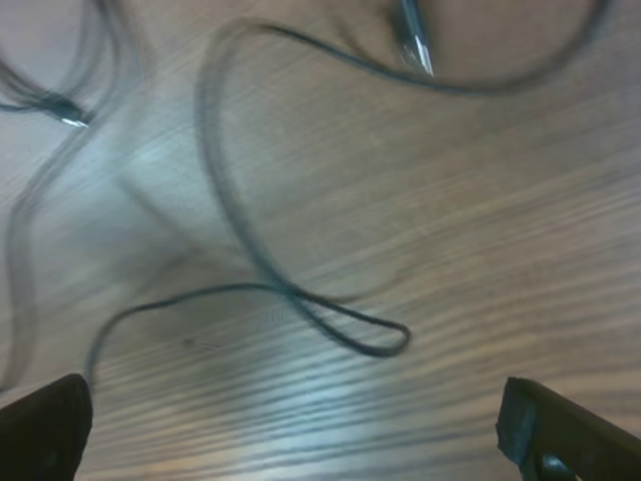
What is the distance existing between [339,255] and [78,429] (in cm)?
16.4

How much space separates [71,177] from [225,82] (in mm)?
122

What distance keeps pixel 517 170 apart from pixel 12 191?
305 mm

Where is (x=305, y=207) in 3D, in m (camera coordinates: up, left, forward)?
(0.017, 0.008, 0.232)

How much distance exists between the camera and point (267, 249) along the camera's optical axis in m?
0.246

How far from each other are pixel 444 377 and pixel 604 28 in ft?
0.596

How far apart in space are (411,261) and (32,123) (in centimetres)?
24.0

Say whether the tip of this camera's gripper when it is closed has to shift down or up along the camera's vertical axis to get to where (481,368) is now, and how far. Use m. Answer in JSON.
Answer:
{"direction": "down", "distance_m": 0.035}

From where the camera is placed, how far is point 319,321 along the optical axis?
254 millimetres

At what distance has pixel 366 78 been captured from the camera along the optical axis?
0.203 metres

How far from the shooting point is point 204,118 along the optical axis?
8.99 inches

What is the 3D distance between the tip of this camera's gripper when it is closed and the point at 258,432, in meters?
0.226

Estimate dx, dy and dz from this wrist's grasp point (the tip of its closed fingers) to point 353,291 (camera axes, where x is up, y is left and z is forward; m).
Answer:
(0.006, -0.022, 0.147)

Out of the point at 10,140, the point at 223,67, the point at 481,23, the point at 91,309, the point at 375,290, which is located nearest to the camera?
the point at 481,23

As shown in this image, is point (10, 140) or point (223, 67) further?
point (10, 140)

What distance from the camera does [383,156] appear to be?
0.213m

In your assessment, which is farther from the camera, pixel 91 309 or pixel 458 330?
pixel 91 309

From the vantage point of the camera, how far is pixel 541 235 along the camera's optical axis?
0.683ft

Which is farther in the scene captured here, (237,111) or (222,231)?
(222,231)

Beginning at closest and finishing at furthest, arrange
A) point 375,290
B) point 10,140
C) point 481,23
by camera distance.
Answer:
point 481,23 < point 375,290 < point 10,140

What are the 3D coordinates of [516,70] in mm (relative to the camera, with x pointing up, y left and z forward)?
(73, -83, 187)

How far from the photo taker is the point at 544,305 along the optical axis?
0.718ft

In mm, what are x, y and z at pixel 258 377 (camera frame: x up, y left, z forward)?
(-89, 40, 279)

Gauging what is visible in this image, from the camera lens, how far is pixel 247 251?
0.818 ft

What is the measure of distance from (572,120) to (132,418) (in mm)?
342

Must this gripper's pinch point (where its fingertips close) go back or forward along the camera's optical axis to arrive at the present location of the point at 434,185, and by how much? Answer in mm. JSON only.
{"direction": "forward", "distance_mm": 117}

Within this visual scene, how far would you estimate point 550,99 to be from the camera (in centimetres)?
18.8
